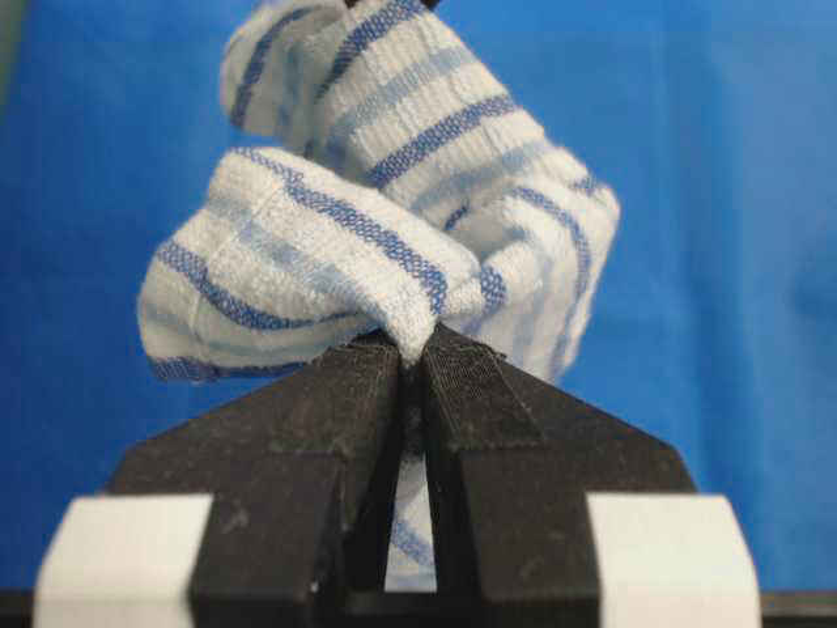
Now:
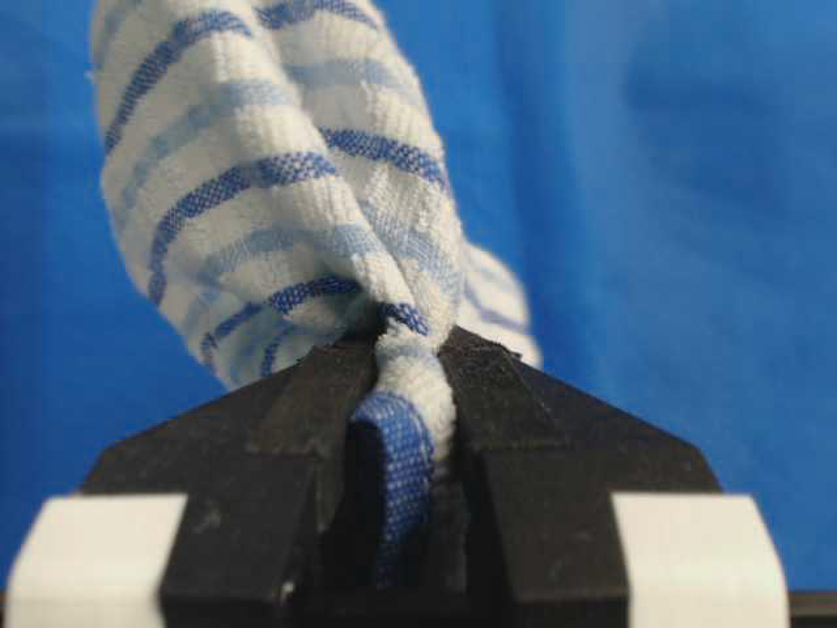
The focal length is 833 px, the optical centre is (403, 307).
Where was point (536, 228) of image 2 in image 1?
[716, 403]
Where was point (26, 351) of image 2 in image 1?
hidden
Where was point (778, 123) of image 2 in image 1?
out of view
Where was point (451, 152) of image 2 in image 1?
[644, 334]
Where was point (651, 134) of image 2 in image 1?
[817, 329]
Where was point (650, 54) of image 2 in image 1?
[815, 262]
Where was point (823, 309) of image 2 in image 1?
out of view
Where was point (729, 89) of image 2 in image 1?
out of view
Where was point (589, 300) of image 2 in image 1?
[762, 468]
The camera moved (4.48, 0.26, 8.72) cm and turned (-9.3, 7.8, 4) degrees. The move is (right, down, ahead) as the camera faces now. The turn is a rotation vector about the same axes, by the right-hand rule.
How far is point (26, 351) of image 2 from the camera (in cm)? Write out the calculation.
Match in image 1: hidden, so can't triangulate
Depth by eye: about 33.2 cm
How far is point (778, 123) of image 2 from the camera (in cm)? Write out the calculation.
Match in image 1: out of view, so can't triangulate
Depth by eye: about 37.8 cm
